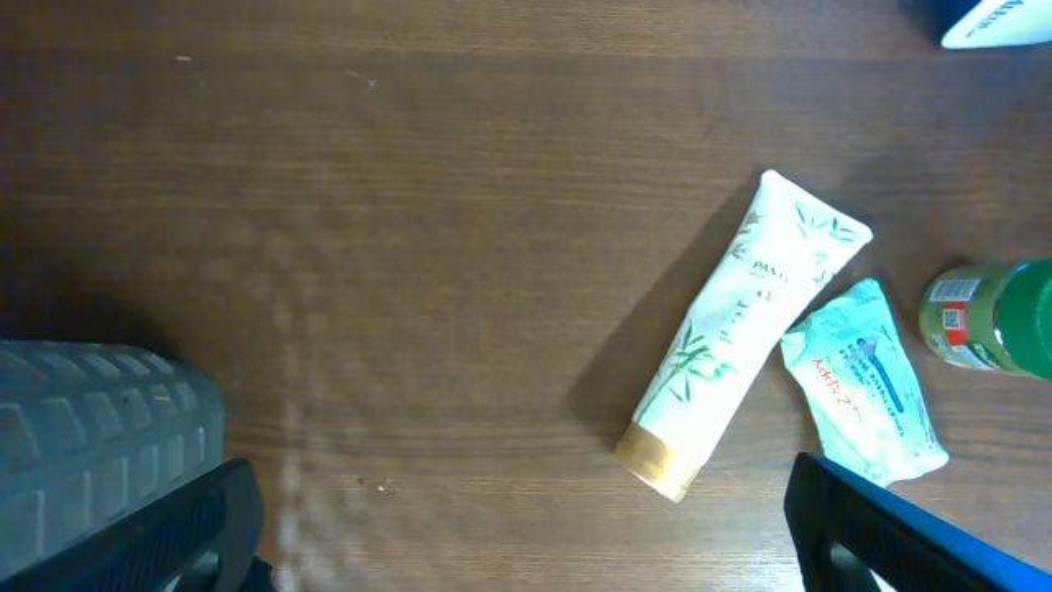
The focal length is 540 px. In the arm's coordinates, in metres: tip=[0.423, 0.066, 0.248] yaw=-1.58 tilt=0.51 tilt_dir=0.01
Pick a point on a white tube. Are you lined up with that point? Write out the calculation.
White tube: at (798, 240)
Spot straight below the gripper: (528, 369)
Gap right in the picture ~ 0.167 m
Gap up in the picture ~ 0.084 m
Picture right, in the arm's axes = (cos(yaw), sin(yaw)) = (cos(-1.58), sin(-1.58)) = (-0.009, -1.000)
Picture up, in the arm's axes = (-sin(yaw), cos(yaw)) = (1.000, -0.009)
Move = gap right * picture right + gap up * picture up = 0.167 * (-0.009, -1.000) + 0.084 * (1.000, -0.009) = (0.082, -0.168) m
New position = tip + move = (0.423, 0.066) + (0.082, -0.168) = (0.505, -0.102) m
Distance to move = sqrt(0.082**2 + (-0.168)**2) = 0.187 m
Lined up (within 0.02 m)? 0.187 >= 0.02, so no
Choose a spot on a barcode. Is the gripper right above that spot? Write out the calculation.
Barcode: at (955, 290)
Spot straight below the gripper: (528, 369)
Gap right in the picture ~ 0.262 m
Gap up in the picture ~ 0.053 m
Picture right, in the arm's axes = (cos(yaw), sin(yaw)) = (cos(-1.58), sin(-1.58)) = (-0.009, -1.000)
Picture up, in the arm's axes = (-sin(yaw), cos(yaw)) = (1.000, -0.009)
Move = gap right * picture right + gap up * picture up = 0.262 * (-0.009, -1.000) + 0.053 * (1.000, -0.009) = (0.051, -0.262) m
New position = tip + move = (0.423, 0.066) + (0.051, -0.262) = (0.474, -0.196) m
Distance to move = sqrt(0.051**2 + (-0.262)**2) = 0.267 m
Lined up (within 0.02 m)? 0.267 >= 0.02, so no
